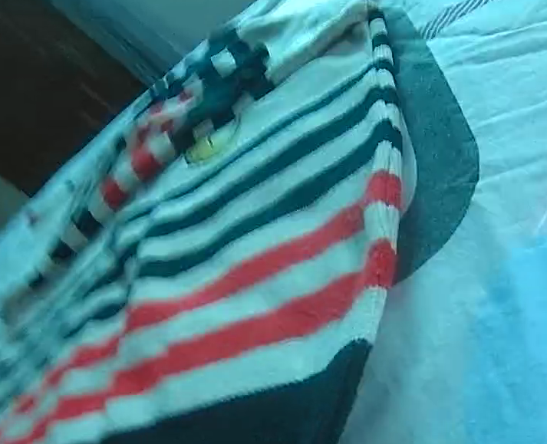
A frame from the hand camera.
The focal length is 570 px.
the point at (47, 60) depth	2078mm
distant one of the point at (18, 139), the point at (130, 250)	The point at (18, 139)
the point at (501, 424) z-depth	120mm
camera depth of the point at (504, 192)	169mm
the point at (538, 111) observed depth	183mm
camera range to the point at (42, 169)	2361mm
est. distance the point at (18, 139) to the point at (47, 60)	398mm
